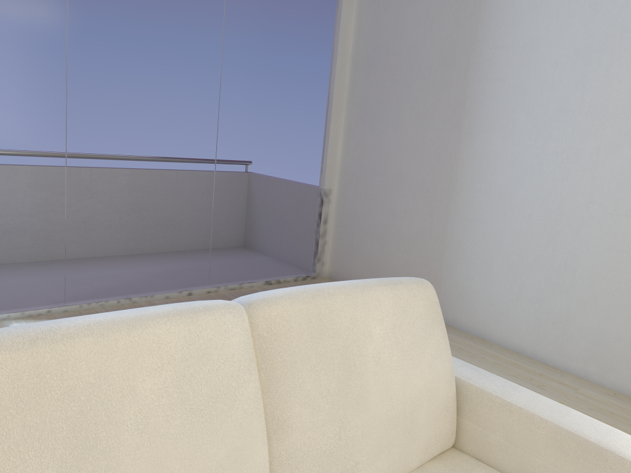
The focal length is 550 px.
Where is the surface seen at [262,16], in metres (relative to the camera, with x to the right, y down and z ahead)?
(-0.37, -1.55, 3.85)

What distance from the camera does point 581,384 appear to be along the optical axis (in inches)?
119

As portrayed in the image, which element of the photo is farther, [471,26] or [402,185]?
[402,185]

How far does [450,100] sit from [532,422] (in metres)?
2.69

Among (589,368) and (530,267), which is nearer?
(589,368)

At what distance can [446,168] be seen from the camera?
3.74m

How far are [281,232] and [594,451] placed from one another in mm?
3243

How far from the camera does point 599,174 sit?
2980 millimetres

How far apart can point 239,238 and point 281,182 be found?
0.55m

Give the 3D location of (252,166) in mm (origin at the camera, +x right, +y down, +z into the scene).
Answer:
(-464, -518, 4050)

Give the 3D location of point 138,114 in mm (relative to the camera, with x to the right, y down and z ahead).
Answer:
(-1109, -766, 3420)

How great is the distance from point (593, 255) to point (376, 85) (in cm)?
202

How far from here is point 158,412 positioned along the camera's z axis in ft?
3.21

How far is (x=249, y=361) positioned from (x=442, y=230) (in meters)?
2.85

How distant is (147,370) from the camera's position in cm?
99

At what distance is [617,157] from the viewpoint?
2.90 m

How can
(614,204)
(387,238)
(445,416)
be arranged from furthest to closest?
(387,238) → (614,204) → (445,416)

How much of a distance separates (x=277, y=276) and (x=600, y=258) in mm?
2357

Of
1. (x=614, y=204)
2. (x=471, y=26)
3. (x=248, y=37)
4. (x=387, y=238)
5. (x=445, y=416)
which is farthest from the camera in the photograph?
(x=387, y=238)

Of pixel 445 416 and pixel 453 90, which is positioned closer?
pixel 445 416

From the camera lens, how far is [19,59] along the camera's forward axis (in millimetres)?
2944

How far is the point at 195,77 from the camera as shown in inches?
142

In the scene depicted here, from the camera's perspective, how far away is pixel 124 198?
347 cm
